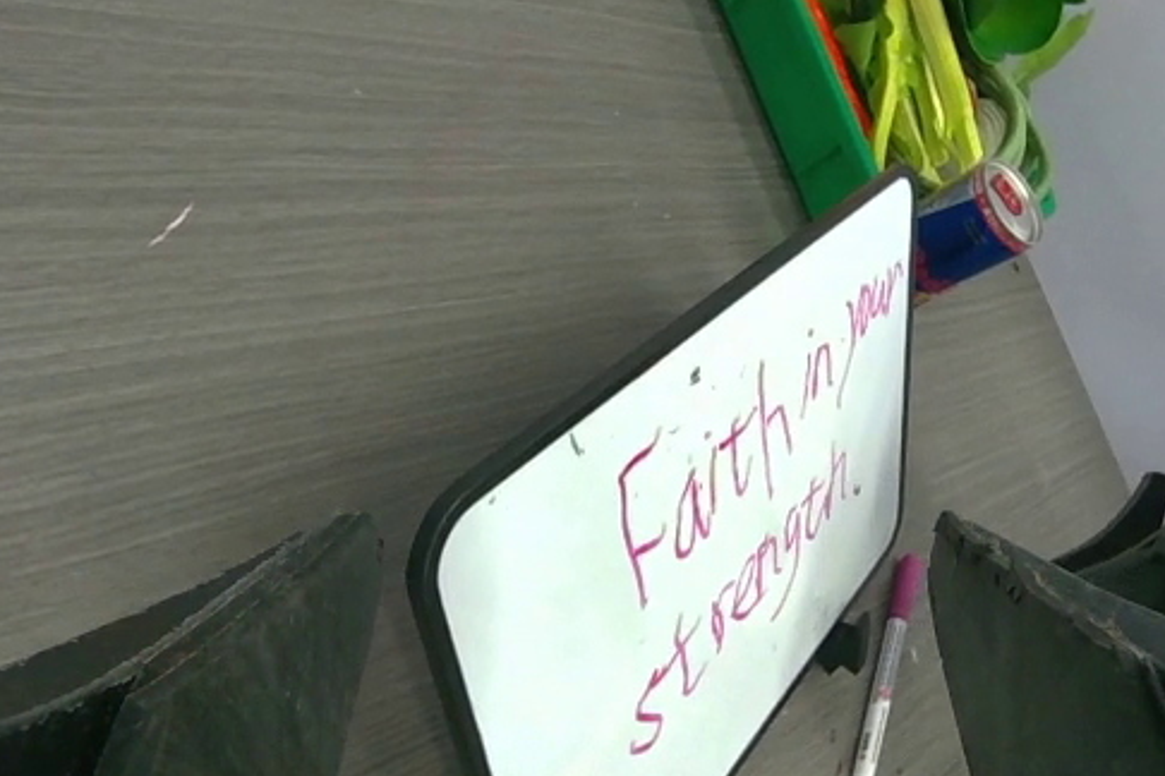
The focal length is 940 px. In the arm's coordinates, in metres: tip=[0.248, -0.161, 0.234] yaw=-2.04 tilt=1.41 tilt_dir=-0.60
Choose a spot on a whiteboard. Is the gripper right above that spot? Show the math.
Whiteboard: at (631, 583)
Where the gripper would land: (247, 727)
Offset right in the image: about 0.077 m
Offset up in the image: about 0.037 m
Image right, in the arm's axes = (cos(yaw), sin(yaw)) = (cos(-2.04), sin(-2.04)) = (-0.452, -0.892)
Image up, in the arm's axes = (-sin(yaw), cos(yaw)) = (0.892, -0.452)
Move = offset right * image right + offset up * image up = 0.077 * (-0.452, -0.892) + 0.037 * (0.892, -0.452) = (-0.002, -0.085) m
Target = tip + move = (0.248, -0.161) + (-0.002, -0.085) = (0.246, -0.246) m
Distance to move = sqrt((-0.002)^2 + (-0.085)^2) = 0.085 m
Lined up (within 0.02 m)? 0.085 >= 0.02, so no
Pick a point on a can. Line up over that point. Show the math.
Can: at (976, 223)
Where the gripper would land: (247, 727)
Offset right in the image: about 0.276 m
Offset up in the image: about 0.261 m
Image right, in the arm's axes = (cos(yaw), sin(yaw)) = (cos(-2.04), sin(-2.04)) = (-0.452, -0.892)
Image up, in the arm's axes = (-sin(yaw), cos(yaw)) = (0.892, -0.452)
Move = offset right * image right + offset up * image up = 0.276 * (-0.452, -0.892) + 0.261 * (0.892, -0.452) = (0.108, -0.364) m
Target = tip + move = (0.248, -0.161) + (0.108, -0.364) = (0.356, -0.525) m
Distance to move = sqrt(0.108^2 + (-0.364)^2) = 0.380 m
Lined up before the move (within 0.02 m)? 0.380 >= 0.02, so no
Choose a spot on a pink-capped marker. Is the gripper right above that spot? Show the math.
Pink-capped marker: at (907, 571)
Where the gripper would land: (247, 727)
Offset right in the image: about 0.342 m
Offset up in the image: about 0.121 m
Image right, in the arm's axes = (cos(yaw), sin(yaw)) = (cos(-2.04), sin(-2.04)) = (-0.452, -0.892)
Image up, in the arm's axes = (-sin(yaw), cos(yaw)) = (0.892, -0.452)
Move = offset right * image right + offset up * image up = 0.342 * (-0.452, -0.892) + 0.121 * (0.892, -0.452) = (-0.047, -0.360) m
Target = tip + move = (0.248, -0.161) + (-0.047, -0.360) = (0.201, -0.521) m
Distance to move = sqrt((-0.047)^2 + (-0.360)^2) = 0.363 m
Lined up (within 0.02 m)? 0.363 >= 0.02, so no
